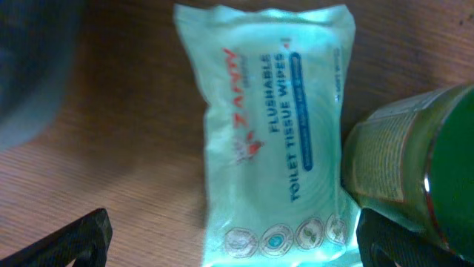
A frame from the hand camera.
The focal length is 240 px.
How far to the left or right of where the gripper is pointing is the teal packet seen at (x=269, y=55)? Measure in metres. right by 0.014 m
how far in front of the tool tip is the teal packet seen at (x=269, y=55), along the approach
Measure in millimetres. ~30 mm
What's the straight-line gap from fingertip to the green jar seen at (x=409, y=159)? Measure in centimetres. ~6.4 cm
